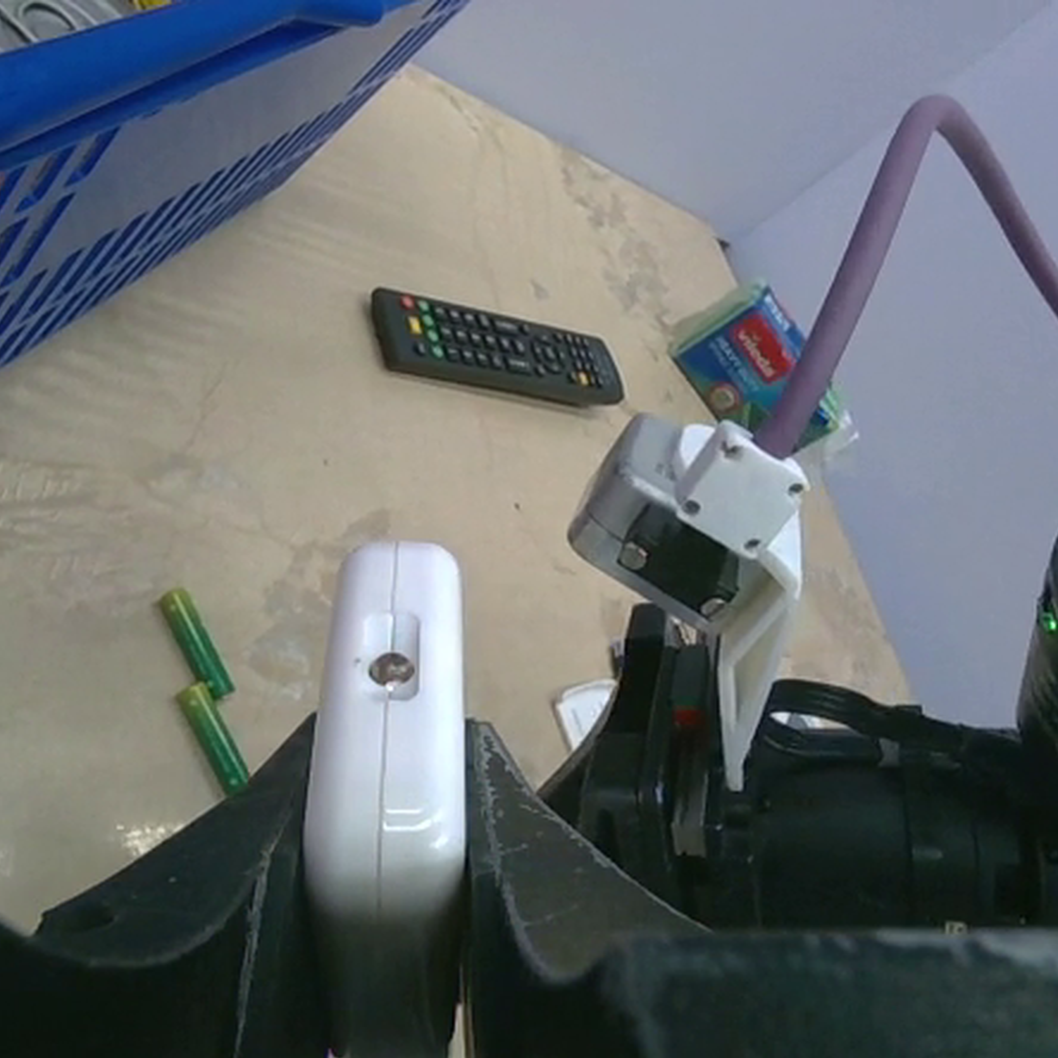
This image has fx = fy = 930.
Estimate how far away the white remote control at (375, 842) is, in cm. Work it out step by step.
Actual size ≈ 1.6 cm
Endpoints: (306, 842), (463, 842)
Size in pixels = 463 - 306 = 157 px
Distance = focal length · actual size / size in pixels = 930 · 1.6 / 157 = 9.5 cm
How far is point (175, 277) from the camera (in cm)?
41.2
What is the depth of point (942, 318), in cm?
80.6
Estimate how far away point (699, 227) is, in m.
0.89
